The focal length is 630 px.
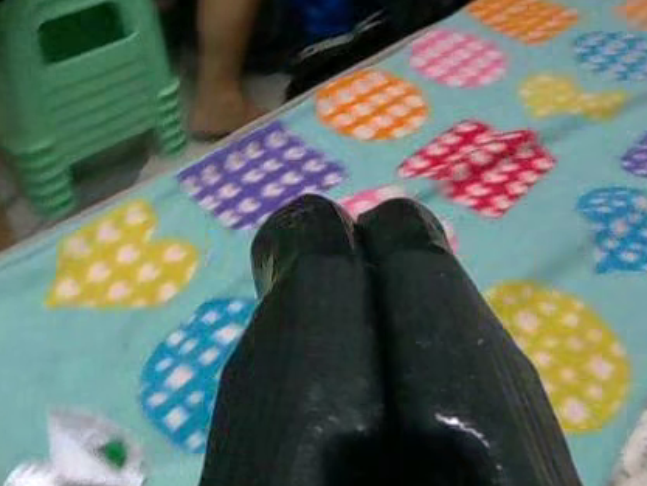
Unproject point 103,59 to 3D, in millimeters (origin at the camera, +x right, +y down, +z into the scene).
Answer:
(-360, -298, 1003)

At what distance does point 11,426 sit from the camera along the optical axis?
1.445 ft

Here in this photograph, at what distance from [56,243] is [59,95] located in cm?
53.0

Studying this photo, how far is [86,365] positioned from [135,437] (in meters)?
0.074

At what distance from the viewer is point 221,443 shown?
0.062 metres

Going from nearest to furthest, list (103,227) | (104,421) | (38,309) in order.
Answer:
(104,421) < (38,309) < (103,227)

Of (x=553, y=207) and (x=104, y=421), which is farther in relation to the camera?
(x=553, y=207)

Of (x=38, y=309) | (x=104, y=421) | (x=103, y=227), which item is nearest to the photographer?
(x=104, y=421)

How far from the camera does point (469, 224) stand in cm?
60.2

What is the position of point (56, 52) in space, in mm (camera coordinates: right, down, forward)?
(-416, -297, 954)

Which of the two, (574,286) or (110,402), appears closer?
(110,402)

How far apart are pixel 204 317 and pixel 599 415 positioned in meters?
0.307

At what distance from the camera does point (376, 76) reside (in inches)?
30.01

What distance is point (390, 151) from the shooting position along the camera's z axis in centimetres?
66.9

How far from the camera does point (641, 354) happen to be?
0.519m

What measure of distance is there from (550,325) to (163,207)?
35.5 centimetres

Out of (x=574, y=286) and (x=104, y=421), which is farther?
(x=574, y=286)

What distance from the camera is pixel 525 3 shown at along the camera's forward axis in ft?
2.999

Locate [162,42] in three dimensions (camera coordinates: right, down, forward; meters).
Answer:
(-0.280, -0.347, 1.067)

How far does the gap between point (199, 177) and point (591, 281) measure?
37.4cm

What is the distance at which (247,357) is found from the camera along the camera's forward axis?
0.065m

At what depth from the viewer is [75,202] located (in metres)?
1.123

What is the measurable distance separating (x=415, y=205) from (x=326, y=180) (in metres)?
0.538
